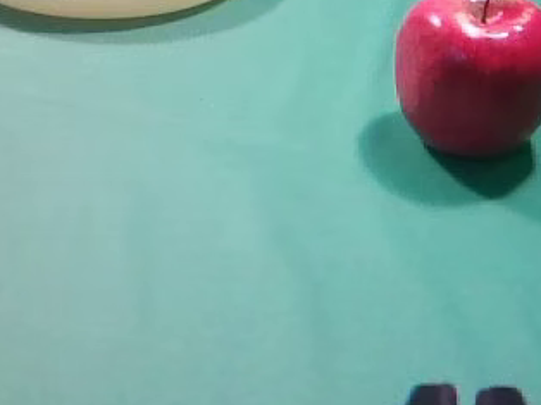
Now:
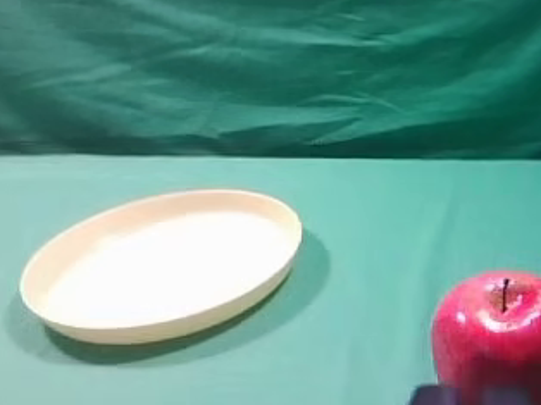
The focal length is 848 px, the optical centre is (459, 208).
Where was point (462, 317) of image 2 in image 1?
[436, 19]
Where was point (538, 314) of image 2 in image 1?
[521, 28]
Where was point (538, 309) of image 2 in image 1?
[521, 23]
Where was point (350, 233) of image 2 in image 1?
out of view
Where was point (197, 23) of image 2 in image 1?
out of view
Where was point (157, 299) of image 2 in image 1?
out of view
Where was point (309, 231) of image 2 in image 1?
out of view
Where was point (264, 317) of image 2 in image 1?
[210, 18]
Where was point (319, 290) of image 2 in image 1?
[275, 4]
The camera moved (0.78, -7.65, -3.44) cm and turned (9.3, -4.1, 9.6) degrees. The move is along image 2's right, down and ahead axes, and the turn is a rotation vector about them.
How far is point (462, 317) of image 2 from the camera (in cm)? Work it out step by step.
Same point in image 1: (436, 19)
Lens distortion: small
Corrected for the turn = (436, 19) rotated by (-9.3, 4.1, -9.6) degrees = (477, 160)
Disparity in y = 160 - 317 = -157 px
Pixels from centre = 160 - 208 = -48 px
Depth = (focal length × move down - pixels from centre × move ahead) / disparity = (848 × (-7.65) - (-48) × (-3.44)) / (-157) = (-6487.2 - 165.12) / (-157) = -6652.32 / (-157) = 42.4 cm
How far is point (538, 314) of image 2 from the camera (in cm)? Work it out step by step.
Same point in image 1: (521, 28)
Lens distortion: small
Corrected for the turn = (521, 28) rotated by (-9.3, 4.1, -9.6) degrees = (561, 154)
Disparity in y = 154 - 314 = -160 px
Pixels from centre = 154 - 208 = -54 px
Depth = (focal length × move down - pixels from centre × move ahead) / disparity = (848 × (-7.65) - (-54) × (-3.44)) / (-160) = (-6487.2 - 185.76) / (-160) = -6672.96 / (-160) = 41.7 cm
